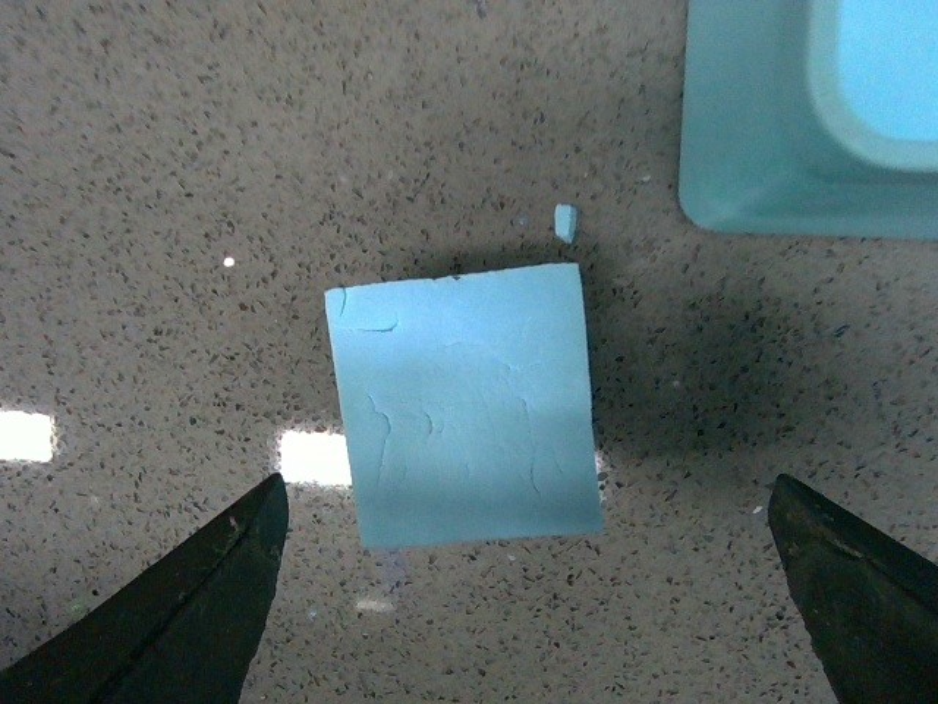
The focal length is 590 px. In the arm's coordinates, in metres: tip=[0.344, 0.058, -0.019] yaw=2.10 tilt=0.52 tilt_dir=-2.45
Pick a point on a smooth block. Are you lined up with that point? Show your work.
Smooth block: at (463, 370)
Spot straight below the gripper: (516, 460)
Offset right in the picture ≈ -0.012 m
Offset up in the picture ≈ 0.020 m
Picture right, in the arm's axes = (cos(yaw), sin(yaw)) = (cos(2.10), sin(2.10)) = (-0.505, 0.863)
Picture up, in the arm's axes = (-sin(yaw), cos(yaw)) = (-0.863, -0.505)
Move = offset right × picture right + offset up × picture up = -0.012 × (-0.505, 0.863) + 0.020 × (-0.863, -0.505) = (-0.011, -0.020) m
Target = tip + move = (0.344, 0.058) + (-0.011, -0.020) = (0.333, 0.038) m
Length of the move = √((-0.011)² + (-0.020)²) = 0.023 m
Lined up (within 0.02 m)? 0.023 ≥ 0.02, so no
